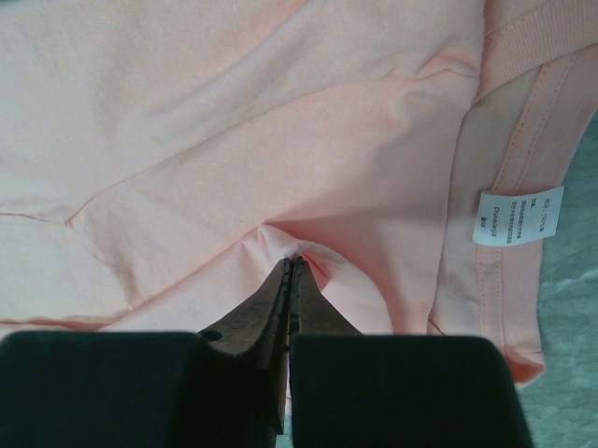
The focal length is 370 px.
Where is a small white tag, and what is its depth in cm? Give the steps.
Location: (509, 219)
Edges: (476, 220), (558, 214)
Size in pixels = sqrt((558 - 476)^2 + (220 - 214)^2) = 82 px
Real size ≈ 3.5 cm
Depth = focal length * real size / size in pixels = 370 * 3.5 / 82 = 15.8 cm
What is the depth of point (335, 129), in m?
0.166
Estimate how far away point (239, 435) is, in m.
0.055
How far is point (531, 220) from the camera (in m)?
0.162
